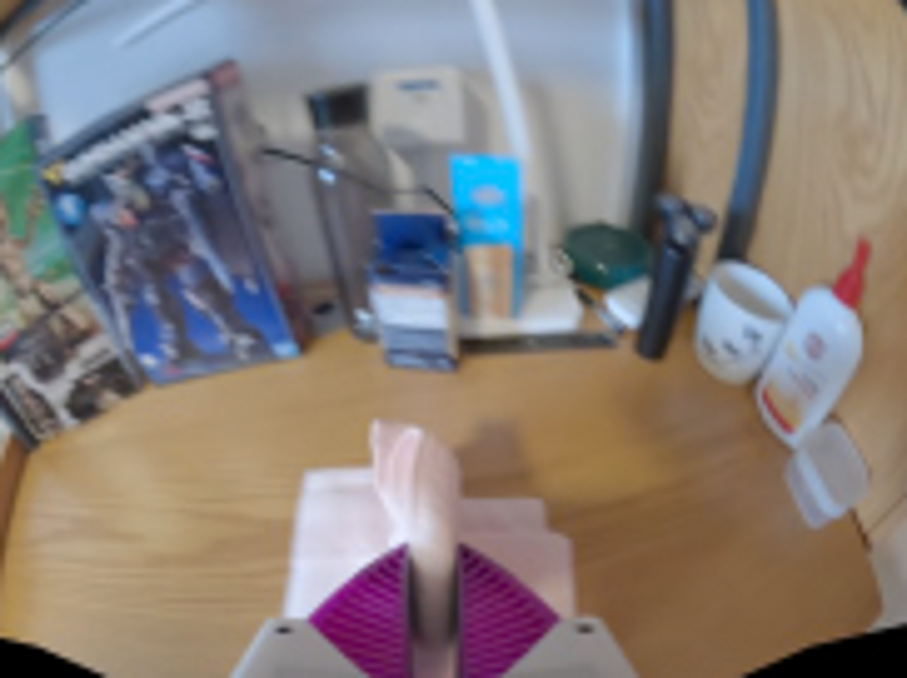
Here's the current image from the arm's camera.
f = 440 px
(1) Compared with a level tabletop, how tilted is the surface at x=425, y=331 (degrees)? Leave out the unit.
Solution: 87
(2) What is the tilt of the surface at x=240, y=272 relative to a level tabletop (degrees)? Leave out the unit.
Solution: 87
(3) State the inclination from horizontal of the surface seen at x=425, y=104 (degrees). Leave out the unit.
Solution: 90
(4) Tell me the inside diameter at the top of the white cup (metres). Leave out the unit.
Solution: 0.09
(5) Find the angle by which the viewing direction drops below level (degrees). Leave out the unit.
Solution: 41
